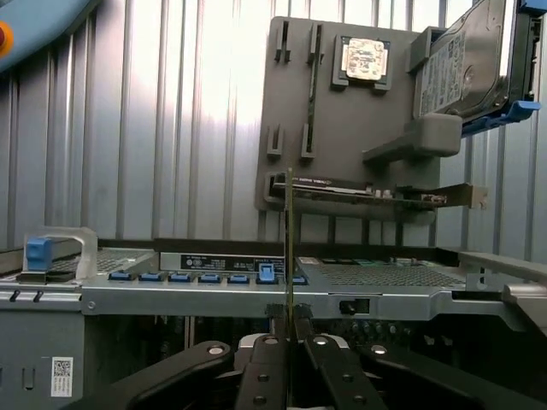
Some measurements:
Operator: Counting items across the picture from one side, which side, right or left, should you count from for the square silver processor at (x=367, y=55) to be counted before the blue plastic latch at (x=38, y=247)?
Robot: Right
Operator: If the ratio of the length of the blue plastic latch to the length of the square silver processor were reported as less than 1, would that be an error?
Robot: No
Operator: Would a positive result for the width of the blue plastic latch minus the width of the square silver processor indicate a calculation mistake?
Robot: Yes
Operator: If two balls were rolled at equal speed straight from the camera, one to the blue plastic latch and one to the square silver processor, which object would be hit later, the square silver processor or the blue plastic latch?
Robot: The square silver processor
Operator: If the wrist rolled 180 degrees so the camera is upside down, would the blue plastic latch show up to the right or left of the square silver processor?
Robot: Right
Operator: Trimming the picture strip by strip from its bottom, does the blue plastic latch survive longer than the square silver processor?
Robot: No
